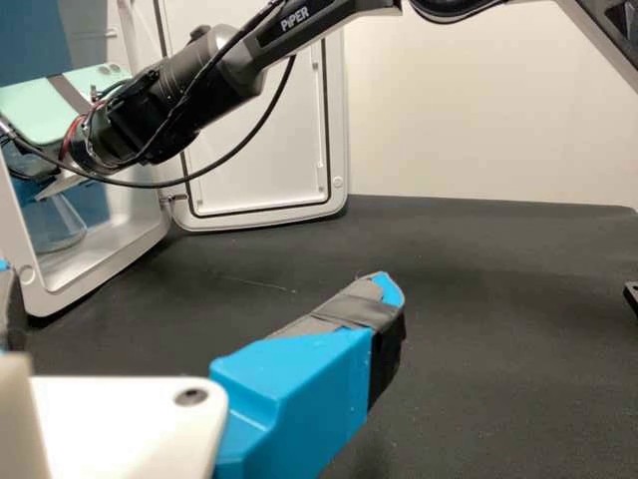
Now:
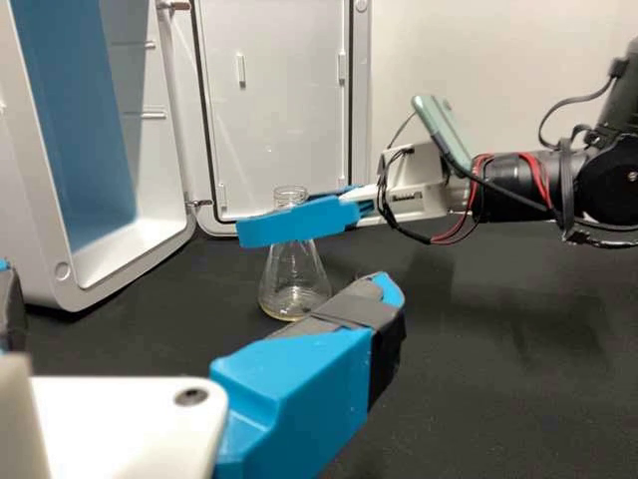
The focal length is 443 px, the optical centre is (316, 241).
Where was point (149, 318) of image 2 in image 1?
[123, 320]
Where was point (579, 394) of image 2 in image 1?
[568, 374]
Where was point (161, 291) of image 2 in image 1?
[136, 291]
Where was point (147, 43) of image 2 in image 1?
[107, 32]
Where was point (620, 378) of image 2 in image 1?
[608, 355]
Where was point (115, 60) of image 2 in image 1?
[74, 50]
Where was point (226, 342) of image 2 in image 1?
[206, 341]
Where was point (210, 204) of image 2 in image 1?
[185, 198]
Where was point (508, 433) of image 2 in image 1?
[499, 418]
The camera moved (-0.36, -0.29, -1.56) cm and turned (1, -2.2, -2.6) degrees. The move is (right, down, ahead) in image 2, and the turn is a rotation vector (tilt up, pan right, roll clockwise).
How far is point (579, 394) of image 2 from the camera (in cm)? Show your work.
In image 1: (568, 374)
Lens distortion: small
With the camera's turn undone = (568, 374) rotated by (-1, 2.2, 2.6) degrees = (586, 398)
Disparity in x = 586 − 579 = 7 px, too small to triangulate
Depth by eye ≈ 36.1 cm
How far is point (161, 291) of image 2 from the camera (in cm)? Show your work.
In image 1: (136, 291)
Lens distortion: small
With the camera's turn undone = (136, 291) rotated by (-1, 2.2, 2.6) degrees = (153, 290)
Disparity in x = 153 − 161 = -8 px, too small to triangulate
Depth by eye ≈ 53.8 cm
